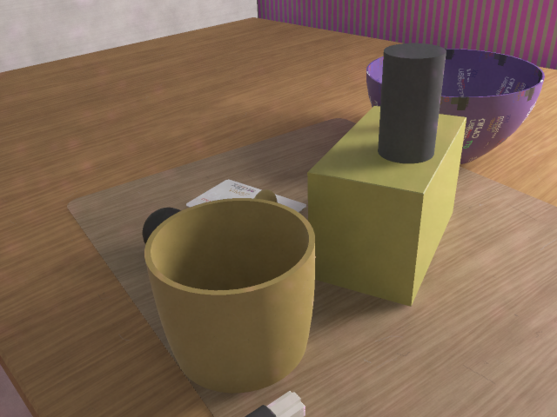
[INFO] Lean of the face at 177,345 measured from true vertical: 6 deg
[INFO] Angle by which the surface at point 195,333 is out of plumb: 2 deg
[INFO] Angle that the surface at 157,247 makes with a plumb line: 0 deg
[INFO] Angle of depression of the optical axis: 31 deg
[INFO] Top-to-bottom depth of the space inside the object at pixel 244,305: 60 mm
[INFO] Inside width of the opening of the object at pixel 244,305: 79 mm
